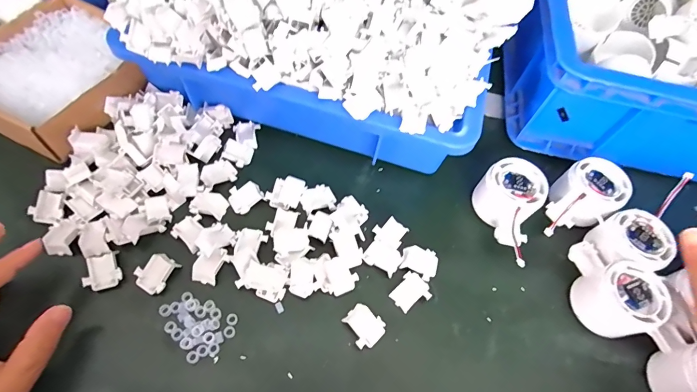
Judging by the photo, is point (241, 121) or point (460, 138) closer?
point (460, 138)

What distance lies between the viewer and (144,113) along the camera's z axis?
390mm

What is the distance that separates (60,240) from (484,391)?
388 mm

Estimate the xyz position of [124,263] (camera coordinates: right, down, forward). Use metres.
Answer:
(-0.199, 0.060, 0.334)

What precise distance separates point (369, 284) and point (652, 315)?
233mm

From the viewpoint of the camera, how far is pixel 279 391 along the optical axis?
302mm

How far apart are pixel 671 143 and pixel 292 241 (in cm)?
40.6

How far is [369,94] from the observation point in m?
0.352

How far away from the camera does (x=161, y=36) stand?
347 mm

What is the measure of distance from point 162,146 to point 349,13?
0.715ft

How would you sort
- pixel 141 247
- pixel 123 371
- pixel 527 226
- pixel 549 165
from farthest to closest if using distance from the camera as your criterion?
pixel 549 165 → pixel 527 226 → pixel 141 247 → pixel 123 371

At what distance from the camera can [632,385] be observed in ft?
1.100

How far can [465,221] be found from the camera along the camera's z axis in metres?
0.413

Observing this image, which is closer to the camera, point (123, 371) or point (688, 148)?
point (123, 371)

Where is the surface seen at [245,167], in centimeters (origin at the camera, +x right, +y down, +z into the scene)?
(-11.0, -3.0, 40.1)

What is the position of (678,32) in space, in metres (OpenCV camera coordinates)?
(0.366, -0.182, 0.430)

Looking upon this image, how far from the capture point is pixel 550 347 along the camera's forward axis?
1.114ft

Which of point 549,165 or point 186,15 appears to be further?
point 549,165

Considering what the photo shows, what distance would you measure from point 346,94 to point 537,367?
0.951 ft

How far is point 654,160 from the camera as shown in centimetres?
43.5

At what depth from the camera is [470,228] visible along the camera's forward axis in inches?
16.08

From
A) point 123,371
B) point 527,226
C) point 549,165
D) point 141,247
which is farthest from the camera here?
point 549,165

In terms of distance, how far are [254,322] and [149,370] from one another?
87mm
